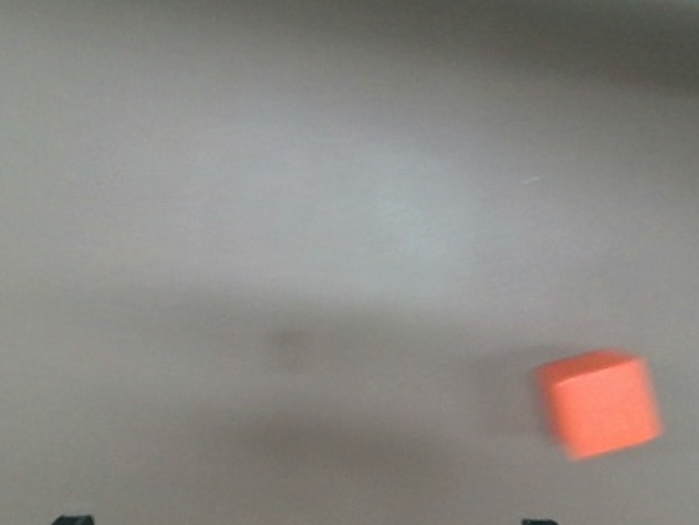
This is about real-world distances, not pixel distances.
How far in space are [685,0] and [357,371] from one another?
0.33 metres

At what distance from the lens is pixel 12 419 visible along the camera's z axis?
47.8 cm

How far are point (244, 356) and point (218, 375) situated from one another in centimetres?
2.1

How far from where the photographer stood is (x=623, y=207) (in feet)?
1.53

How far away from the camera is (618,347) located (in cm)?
47.0

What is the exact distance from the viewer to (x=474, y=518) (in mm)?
476

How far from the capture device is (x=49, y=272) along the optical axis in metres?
0.47

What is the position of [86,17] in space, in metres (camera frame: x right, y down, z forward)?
(-0.170, -0.158, 0.465)

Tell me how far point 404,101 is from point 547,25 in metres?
0.10

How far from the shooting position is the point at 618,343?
47.0 cm

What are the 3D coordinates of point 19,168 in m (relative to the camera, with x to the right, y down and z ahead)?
(-0.215, -0.061, 0.470)

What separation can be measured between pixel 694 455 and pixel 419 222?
23.9 centimetres

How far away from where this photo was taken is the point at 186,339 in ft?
1.55

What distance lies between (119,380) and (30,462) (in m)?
0.08

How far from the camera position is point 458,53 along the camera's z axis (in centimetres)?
46.4

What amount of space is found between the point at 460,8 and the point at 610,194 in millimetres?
155

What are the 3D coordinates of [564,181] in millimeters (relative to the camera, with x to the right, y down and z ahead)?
(139, -52, 466)

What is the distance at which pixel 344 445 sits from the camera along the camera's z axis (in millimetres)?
475
